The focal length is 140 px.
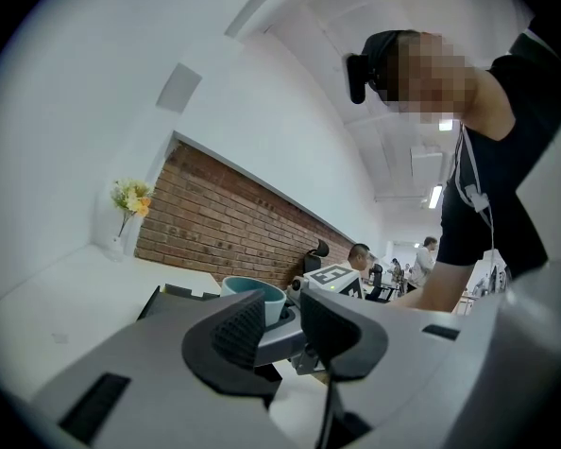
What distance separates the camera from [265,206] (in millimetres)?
1138

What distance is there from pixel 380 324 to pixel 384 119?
272.7cm

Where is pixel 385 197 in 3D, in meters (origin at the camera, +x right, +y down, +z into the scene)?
(2.611, -0.683, 3.025)

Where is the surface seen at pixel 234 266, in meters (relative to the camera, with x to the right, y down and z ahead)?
(-0.330, 0.300, 0.981)

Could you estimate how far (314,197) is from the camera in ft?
4.44

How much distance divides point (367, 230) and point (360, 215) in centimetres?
69.4

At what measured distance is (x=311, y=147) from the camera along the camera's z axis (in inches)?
50.53

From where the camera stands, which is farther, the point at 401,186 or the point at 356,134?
the point at 401,186

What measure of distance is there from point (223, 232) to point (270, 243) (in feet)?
1.39

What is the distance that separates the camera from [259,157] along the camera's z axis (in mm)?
911

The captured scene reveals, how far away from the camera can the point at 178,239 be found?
0.73 meters

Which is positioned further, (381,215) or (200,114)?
(381,215)

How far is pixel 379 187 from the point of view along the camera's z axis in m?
3.03

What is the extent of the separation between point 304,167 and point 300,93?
819 millimetres

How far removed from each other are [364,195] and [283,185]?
7.028ft

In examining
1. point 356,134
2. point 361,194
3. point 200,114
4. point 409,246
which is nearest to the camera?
point 200,114

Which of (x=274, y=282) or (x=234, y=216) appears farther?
(x=274, y=282)

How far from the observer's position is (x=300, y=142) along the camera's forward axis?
1174 millimetres

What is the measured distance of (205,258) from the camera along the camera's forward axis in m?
0.84

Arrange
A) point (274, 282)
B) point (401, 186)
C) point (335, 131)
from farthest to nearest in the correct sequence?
point (401, 186) > point (335, 131) > point (274, 282)

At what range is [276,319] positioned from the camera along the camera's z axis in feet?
0.45

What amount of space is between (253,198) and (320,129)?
3.670 feet

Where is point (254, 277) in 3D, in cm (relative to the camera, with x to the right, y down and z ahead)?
(-21.1, 43.0, 110.8)
